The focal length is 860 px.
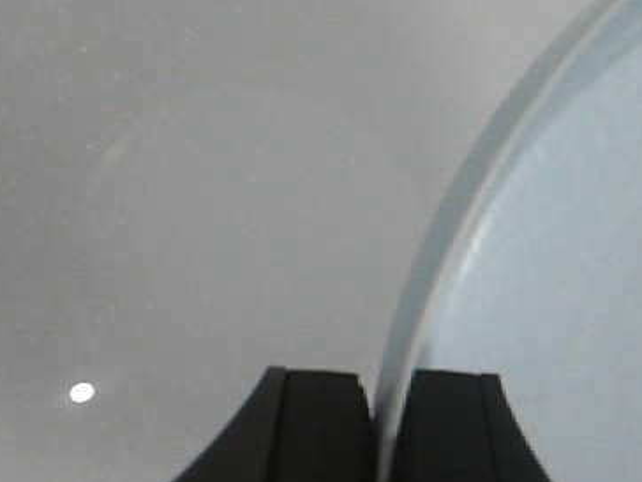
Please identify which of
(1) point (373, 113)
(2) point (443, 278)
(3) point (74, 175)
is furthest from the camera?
(1) point (373, 113)

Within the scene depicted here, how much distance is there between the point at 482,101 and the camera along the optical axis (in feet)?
0.959

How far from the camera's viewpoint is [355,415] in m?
0.102

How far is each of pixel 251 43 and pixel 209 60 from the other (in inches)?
0.56

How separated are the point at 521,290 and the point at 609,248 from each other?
0.017m

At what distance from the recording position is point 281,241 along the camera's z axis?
26.8 cm

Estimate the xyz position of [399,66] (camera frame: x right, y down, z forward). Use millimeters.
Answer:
(26, -57, 280)

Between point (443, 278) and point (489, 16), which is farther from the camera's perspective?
point (489, 16)

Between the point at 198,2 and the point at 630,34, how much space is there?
0.157 m

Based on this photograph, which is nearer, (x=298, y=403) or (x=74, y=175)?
(x=298, y=403)

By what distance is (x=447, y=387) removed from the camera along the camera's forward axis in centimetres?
11.0

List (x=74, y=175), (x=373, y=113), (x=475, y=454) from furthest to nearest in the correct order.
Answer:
1. (x=373, y=113)
2. (x=74, y=175)
3. (x=475, y=454)

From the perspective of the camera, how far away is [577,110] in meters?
0.128

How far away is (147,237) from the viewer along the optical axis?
0.253 metres

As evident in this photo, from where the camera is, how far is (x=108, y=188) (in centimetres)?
24.9

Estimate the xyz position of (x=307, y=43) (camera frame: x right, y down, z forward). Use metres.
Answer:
(-0.004, -0.061, 0.268)

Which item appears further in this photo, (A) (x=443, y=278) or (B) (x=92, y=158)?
(B) (x=92, y=158)

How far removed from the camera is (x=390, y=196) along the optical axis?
280 mm

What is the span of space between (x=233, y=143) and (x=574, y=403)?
0.150 metres

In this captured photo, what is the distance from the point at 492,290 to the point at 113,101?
0.152 meters

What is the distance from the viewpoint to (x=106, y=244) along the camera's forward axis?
0.249 m

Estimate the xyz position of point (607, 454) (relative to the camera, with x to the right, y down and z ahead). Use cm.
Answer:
(4.9, 3.6, 14.4)

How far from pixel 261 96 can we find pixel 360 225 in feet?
0.167
